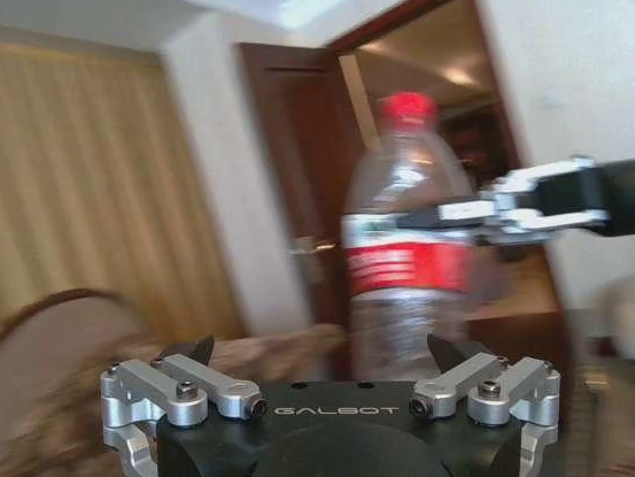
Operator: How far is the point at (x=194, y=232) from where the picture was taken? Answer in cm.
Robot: 294.3 cm
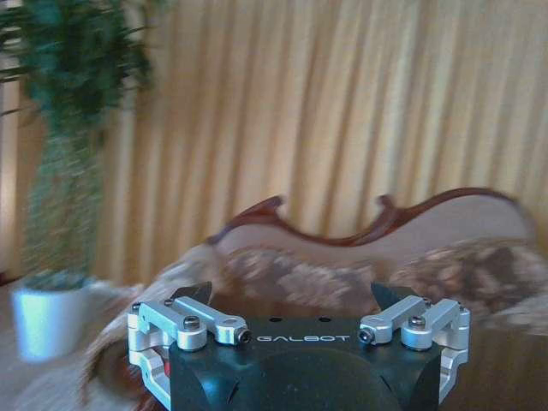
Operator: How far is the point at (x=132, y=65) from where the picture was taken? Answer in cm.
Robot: 157.6 cm
